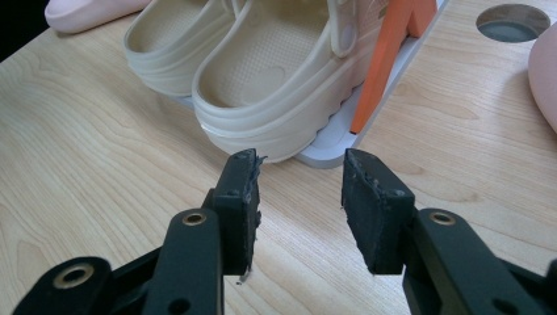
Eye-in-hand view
Input: Estimate the camera's range to the rack at (329, 147). Use m.
Output: 0.201
Input: What is the distance between the camera and point (146, 251) (m)?
Output: 0.206
Input: How far from the camera would you say point (55, 95) is (m)?
Output: 0.340
